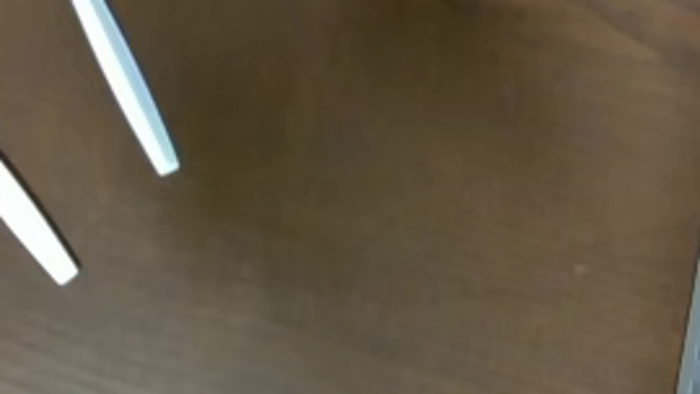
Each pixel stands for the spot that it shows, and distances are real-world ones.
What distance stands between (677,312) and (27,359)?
0.235 metres

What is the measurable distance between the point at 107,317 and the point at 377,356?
0.314ft

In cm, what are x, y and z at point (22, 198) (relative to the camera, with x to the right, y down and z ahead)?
(-11.3, 0.0, 28.2)

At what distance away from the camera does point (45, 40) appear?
0.961 ft

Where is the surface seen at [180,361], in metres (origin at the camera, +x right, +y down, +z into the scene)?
(-0.059, 0.057, 0.285)

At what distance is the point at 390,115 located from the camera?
310 millimetres

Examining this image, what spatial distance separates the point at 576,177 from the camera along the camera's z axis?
32.0cm

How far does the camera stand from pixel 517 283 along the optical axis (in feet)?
1.017

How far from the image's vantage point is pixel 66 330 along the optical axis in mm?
280

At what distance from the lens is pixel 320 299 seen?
297 mm

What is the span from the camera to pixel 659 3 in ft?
1.098

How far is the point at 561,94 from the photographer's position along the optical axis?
323mm

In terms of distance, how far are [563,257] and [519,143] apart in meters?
0.044

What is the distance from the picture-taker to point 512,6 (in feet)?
1.064

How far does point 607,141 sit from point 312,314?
126mm

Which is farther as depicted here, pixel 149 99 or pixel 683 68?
pixel 683 68

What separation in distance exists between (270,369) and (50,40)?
139 millimetres

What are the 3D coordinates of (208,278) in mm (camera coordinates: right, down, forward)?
(-50, 29, 291)
